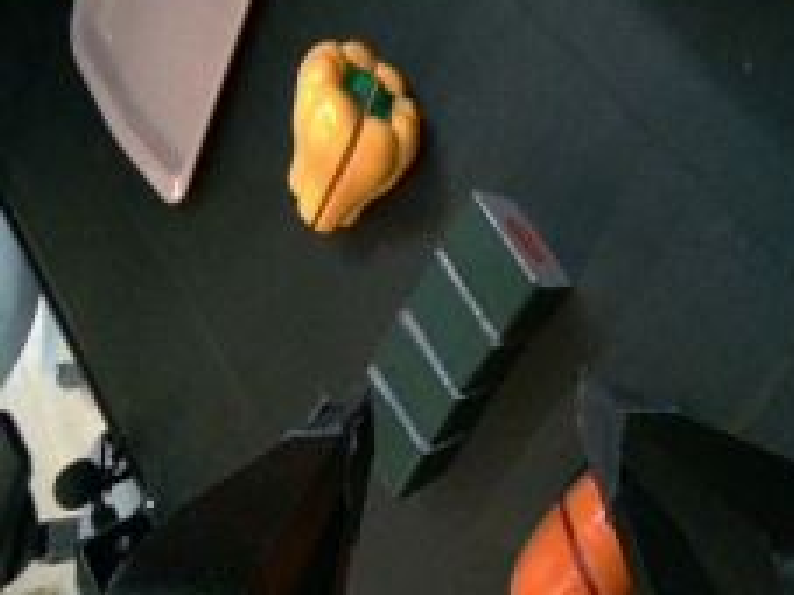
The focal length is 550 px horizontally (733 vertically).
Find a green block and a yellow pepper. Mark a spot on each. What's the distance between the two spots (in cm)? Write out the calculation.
Green block: pixel (424, 390), depth ≈ 20.8 cm
Yellow pepper: pixel (355, 131), depth ≈ 21.3 cm
Offset in the image plane ≈ 8.0 cm
Depth offset = 21.3 - 20.8 = 0.5 cm
Straight-line distance = sqrt(offset in the image plane^2 + depth offset^2) = sqrt(8.0^2 + 0.5^2) = 8.0 cm
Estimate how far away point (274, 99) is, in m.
0.298
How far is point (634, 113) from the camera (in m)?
0.197
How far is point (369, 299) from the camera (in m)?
0.271
